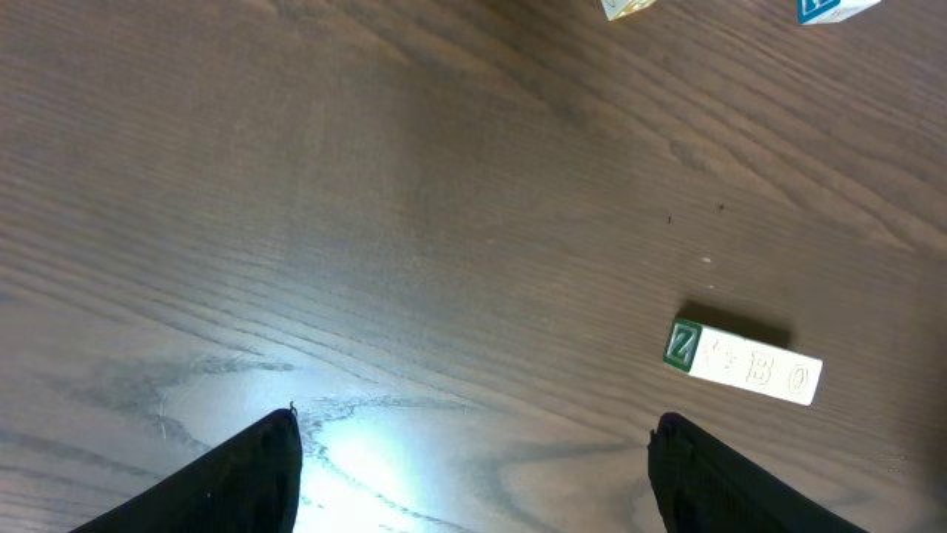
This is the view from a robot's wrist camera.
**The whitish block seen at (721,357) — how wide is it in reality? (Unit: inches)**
1.2 inches.

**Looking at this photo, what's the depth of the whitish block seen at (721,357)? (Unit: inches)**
11.1 inches.

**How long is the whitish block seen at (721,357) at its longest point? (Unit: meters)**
0.093 meters.

